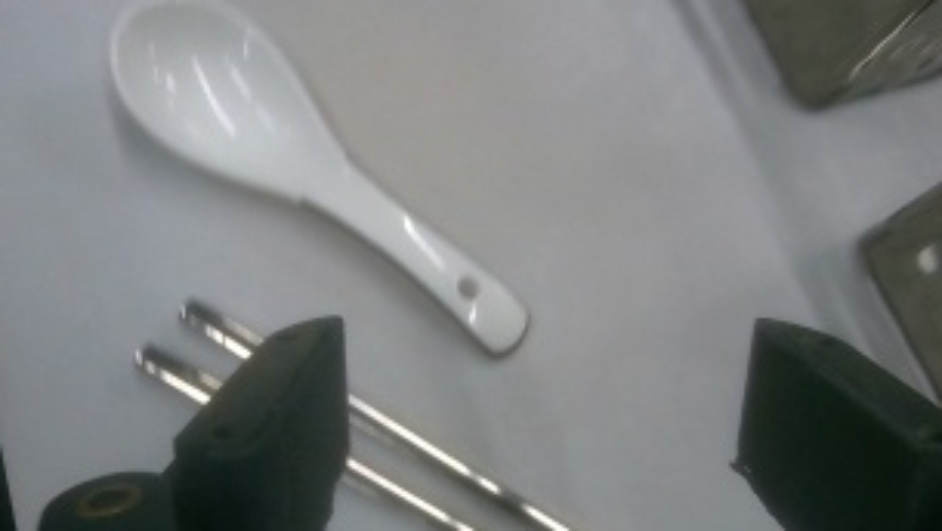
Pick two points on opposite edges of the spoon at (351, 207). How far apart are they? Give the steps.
Physical size ~ 13.6 cm
Edges: (123, 11), (515, 347)
Apparent size = sqrt((515 - 123)**2 + (347 - 11)**2) = 516 px
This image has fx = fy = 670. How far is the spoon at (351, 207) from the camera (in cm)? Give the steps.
Distance = focal length * physical size / apparent size = 670 * 13.6 / 516 = 17.7 cm
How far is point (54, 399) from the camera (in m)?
0.166
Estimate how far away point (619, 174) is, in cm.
21.0
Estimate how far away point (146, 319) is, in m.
0.175
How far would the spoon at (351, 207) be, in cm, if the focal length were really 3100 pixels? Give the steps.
Distance = focal length * physical size / apparent size = 3100 * 13.6 / 516 = 81.7 cm
